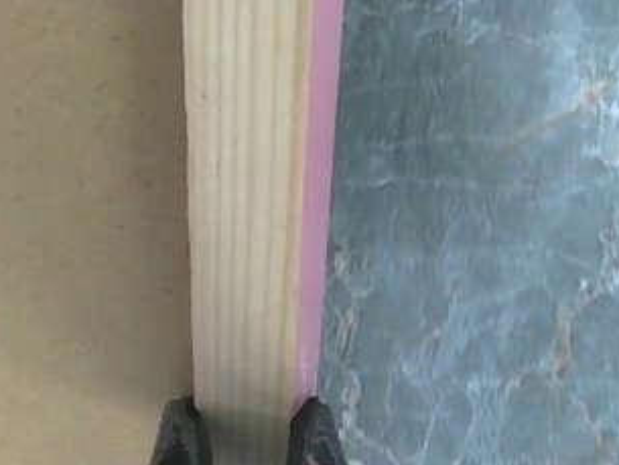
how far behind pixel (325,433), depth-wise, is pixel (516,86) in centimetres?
Roughly 3.6 centimeters.
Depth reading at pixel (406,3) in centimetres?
Roughly 15.5 centimeters.
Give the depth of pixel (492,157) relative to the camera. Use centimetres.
Roughly 16.7 centimeters.
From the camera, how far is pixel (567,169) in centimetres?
Roughly 16.6 centimeters.
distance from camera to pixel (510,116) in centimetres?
Roughly 16.3 centimeters.
